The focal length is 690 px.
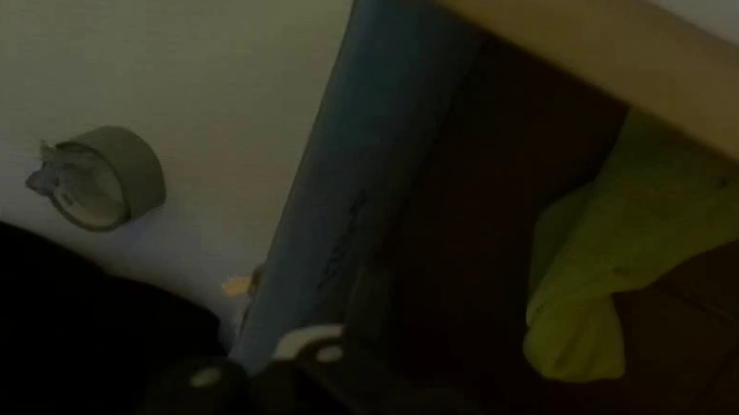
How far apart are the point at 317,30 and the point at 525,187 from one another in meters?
0.208

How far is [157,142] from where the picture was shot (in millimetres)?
671

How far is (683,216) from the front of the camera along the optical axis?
45.2 centimetres

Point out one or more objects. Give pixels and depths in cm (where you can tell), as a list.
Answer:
- towel (646, 208): 45.4 cm
- box (714, 88)

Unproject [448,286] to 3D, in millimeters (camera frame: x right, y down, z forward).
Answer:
(70, 69, 602)

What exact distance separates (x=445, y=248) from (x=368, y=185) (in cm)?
20.5

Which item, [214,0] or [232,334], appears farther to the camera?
[232,334]

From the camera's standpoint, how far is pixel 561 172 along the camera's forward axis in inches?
20.30

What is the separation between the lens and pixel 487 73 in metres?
0.509

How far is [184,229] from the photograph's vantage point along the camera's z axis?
2.305 ft

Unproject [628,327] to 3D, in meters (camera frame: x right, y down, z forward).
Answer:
(0.210, 0.098, 0.546)

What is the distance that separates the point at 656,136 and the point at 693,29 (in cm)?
7.3

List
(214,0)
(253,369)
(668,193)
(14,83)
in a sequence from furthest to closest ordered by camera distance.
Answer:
(14,83) → (214,0) → (668,193) → (253,369)

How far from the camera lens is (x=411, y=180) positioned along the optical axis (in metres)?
0.531

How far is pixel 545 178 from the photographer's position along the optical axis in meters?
0.523

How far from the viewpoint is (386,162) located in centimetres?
41.3

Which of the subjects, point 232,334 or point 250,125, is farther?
point 232,334

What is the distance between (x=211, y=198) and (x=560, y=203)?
1.095 ft
